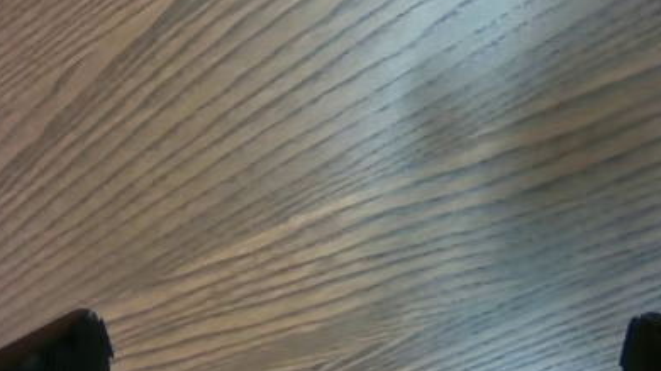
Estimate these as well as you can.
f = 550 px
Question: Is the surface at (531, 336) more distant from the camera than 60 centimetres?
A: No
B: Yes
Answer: A

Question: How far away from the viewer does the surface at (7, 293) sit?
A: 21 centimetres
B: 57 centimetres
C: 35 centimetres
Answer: C

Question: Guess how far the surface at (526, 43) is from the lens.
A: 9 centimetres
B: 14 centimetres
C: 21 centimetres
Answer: C

